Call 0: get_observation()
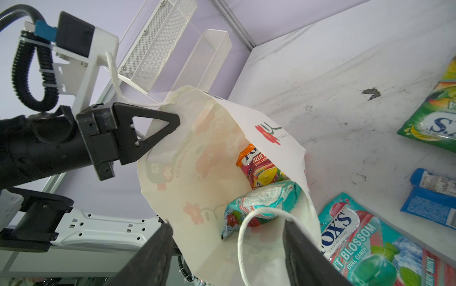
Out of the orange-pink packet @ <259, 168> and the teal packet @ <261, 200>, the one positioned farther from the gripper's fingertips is the orange-pink packet.
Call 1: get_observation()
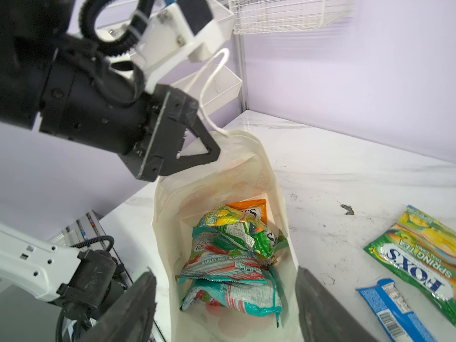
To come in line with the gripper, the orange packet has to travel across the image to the left.
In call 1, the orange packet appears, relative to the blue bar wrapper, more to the left.
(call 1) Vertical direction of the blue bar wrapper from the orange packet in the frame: down
